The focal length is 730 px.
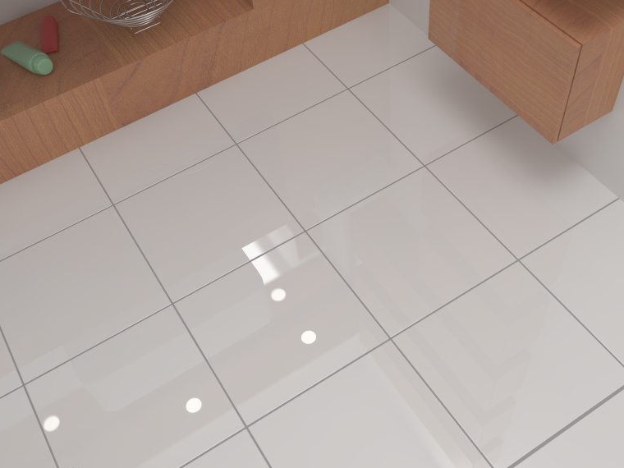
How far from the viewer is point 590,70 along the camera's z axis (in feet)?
4.41

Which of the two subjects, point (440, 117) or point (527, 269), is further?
point (440, 117)

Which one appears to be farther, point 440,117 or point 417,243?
point 440,117

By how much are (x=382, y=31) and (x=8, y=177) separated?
1.06 meters

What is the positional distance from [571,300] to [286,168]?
0.72 m

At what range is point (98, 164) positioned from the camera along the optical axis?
1.83m

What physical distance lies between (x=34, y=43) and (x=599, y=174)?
4.63 ft

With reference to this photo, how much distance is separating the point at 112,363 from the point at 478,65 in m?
0.99

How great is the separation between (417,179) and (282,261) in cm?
38

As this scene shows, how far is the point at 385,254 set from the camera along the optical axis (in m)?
1.58

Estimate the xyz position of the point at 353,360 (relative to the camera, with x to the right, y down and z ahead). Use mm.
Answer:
(83, 250, 1440)

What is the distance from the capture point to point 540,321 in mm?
1450

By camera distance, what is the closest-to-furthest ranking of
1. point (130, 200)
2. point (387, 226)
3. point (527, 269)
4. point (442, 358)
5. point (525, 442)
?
1. point (525, 442)
2. point (442, 358)
3. point (527, 269)
4. point (387, 226)
5. point (130, 200)

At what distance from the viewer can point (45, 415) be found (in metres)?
1.43

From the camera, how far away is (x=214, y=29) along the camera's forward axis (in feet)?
6.07

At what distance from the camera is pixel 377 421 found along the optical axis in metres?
1.36

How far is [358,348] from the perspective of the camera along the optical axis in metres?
1.45

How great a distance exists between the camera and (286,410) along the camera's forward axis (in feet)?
4.56

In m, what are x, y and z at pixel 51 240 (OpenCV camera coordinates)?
(-0.60, 0.01, 1.70)

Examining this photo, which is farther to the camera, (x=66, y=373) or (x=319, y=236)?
(x=319, y=236)

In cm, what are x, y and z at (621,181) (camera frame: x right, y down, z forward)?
(68, -12, 158)

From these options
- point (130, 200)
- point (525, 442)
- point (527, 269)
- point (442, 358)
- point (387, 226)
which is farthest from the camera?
point (130, 200)

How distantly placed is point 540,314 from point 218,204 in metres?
0.76
